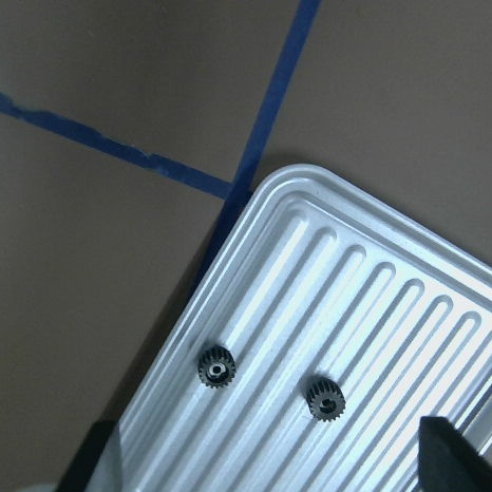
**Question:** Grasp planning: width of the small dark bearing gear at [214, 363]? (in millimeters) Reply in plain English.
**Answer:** The breadth of the small dark bearing gear at [214, 363] is about 20 mm.

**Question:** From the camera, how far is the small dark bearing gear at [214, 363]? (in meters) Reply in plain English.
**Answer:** The distance between the lens and the small dark bearing gear at [214, 363] is 0.276 m.

